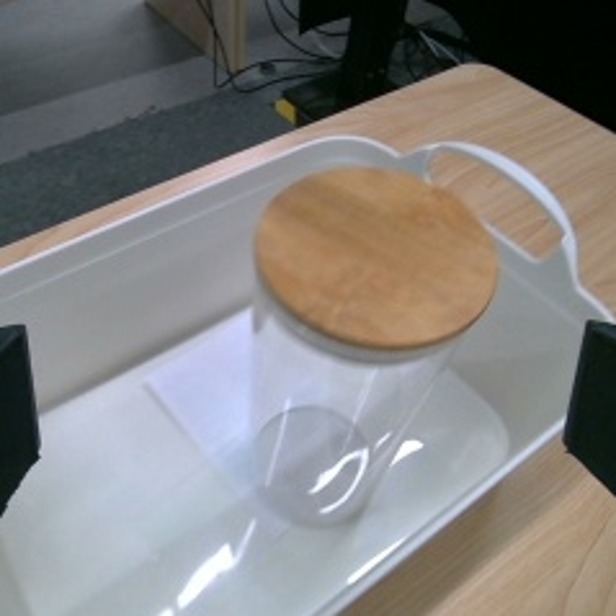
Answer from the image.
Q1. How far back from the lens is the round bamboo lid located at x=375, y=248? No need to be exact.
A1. 16 centimetres

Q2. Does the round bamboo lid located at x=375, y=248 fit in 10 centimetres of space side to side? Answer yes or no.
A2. Yes

